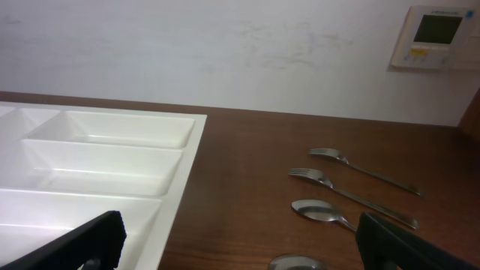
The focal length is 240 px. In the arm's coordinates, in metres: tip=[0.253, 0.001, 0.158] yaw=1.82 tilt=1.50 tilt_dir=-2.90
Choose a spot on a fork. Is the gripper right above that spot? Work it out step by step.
Fork: at (309, 173)
Where the gripper would land: below the picture
Offset right in the picture ≈ 0.127 m
Offset up in the picture ≈ 0.249 m
Picture right, in the arm's axes = (cos(yaw), sin(yaw)) = (cos(1.82), sin(1.82)) = (-0.247, 0.969)
Picture up, in the arm's axes = (-sin(yaw), cos(yaw)) = (-0.969, -0.247)
Move = offset right × picture right + offset up × picture up = 0.127 × (-0.247, 0.969) + 0.249 × (-0.969, -0.247) = (-0.273, 0.062) m
New position = tip + move = (0.253, 0.001) + (-0.273, 0.062) = (-0.020, 0.063) m
Length of the move = √((-0.273)² + 0.062²) = 0.280 m
Lined up (within 0.02 m)? 0.280 ≥ 0.02, so no
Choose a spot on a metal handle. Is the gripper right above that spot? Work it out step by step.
Metal handle: at (399, 217)
Where the gripper would land: below the picture
Offset right in the picture ≈ 0.233 m
Offset up in the picture ≈ 0.170 m
Picture right, in the arm's axes = (cos(yaw), sin(yaw)) = (cos(1.82), sin(1.82)) = (-0.247, 0.969)
Picture up, in the arm's axes = (-sin(yaw), cos(yaw)) = (-0.969, -0.247)
Move = offset right × picture right + offset up × picture up = 0.233 × (-0.247, 0.969) + 0.170 × (-0.969, -0.247) = (-0.222, 0.184) m
New position = tip + move = (0.253, 0.001) + (-0.222, 0.184) = (0.031, 0.185) m
Length of the move = √((-0.222)² + 0.184²) = 0.288 m
Lined up (within 0.02 m)? 0.288 ≥ 0.02, so no
